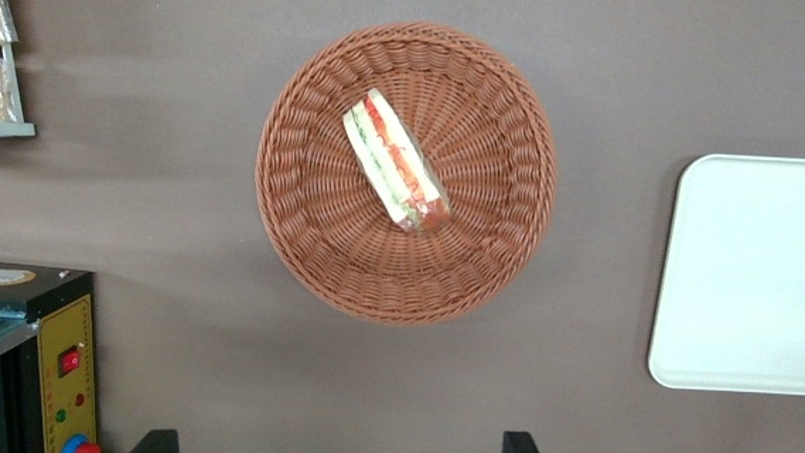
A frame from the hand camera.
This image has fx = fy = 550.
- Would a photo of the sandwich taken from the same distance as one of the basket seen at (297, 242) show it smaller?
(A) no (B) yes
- B
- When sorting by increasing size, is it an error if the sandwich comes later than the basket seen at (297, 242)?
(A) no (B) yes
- B
